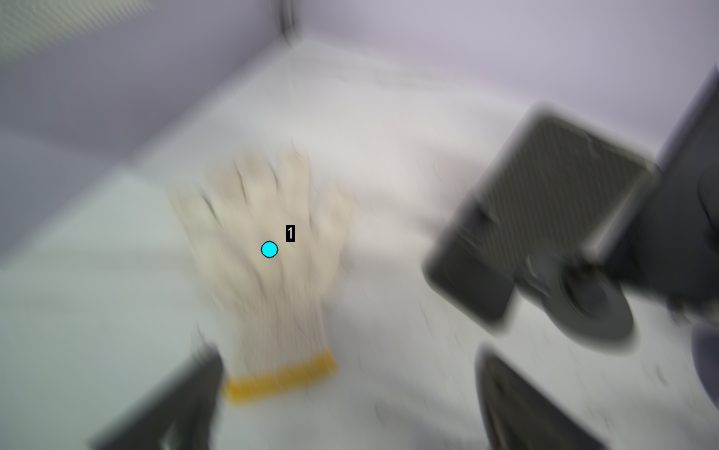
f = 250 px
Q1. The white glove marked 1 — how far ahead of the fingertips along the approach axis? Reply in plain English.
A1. The along-axis distance from the fingertips to the white glove marked 1 works out to 4.6 inches.

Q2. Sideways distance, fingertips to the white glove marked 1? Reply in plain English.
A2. The left-right offset of the white glove marked 1 with respect to the end effector is 2.8 inches left.

